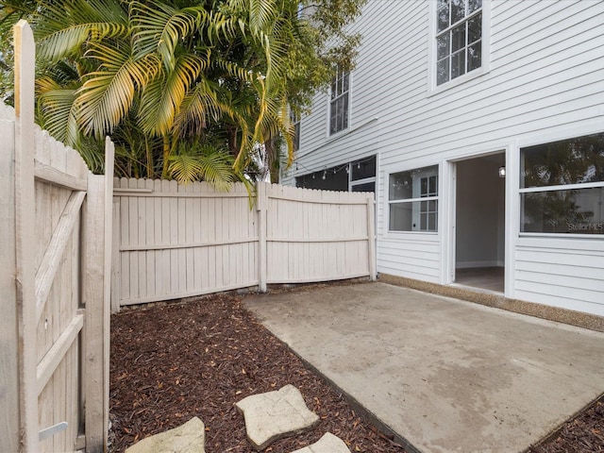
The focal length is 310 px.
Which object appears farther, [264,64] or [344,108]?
[344,108]

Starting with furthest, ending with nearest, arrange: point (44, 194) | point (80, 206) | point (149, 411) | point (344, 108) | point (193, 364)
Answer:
point (344, 108) → point (193, 364) → point (149, 411) → point (80, 206) → point (44, 194)

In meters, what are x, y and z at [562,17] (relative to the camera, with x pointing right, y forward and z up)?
(3.05, 3.61, 2.45)

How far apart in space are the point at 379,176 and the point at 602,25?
11.9 ft

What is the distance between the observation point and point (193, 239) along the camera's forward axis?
423 centimetres

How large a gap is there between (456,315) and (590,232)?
1699mm

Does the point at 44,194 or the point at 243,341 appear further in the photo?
the point at 243,341

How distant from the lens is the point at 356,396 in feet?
6.77

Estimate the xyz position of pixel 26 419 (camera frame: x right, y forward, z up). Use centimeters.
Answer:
(-73, 81, -51)

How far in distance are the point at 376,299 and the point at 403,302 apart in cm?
39

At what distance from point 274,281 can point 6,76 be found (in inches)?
183

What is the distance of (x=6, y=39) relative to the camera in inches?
135

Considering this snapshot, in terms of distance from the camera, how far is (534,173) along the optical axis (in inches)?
153

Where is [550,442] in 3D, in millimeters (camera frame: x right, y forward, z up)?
(1377, 1705, -1194)

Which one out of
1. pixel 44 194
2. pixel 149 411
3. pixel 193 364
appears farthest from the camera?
pixel 193 364

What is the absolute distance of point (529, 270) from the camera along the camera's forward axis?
392 cm

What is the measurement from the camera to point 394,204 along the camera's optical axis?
238 inches

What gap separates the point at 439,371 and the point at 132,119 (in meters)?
4.37

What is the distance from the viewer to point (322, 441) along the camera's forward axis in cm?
170

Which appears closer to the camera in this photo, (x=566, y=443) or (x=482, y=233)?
(x=566, y=443)

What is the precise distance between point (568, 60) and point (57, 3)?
18.7ft

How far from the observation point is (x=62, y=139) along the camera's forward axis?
10.6ft

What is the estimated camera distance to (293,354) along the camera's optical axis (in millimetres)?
2748
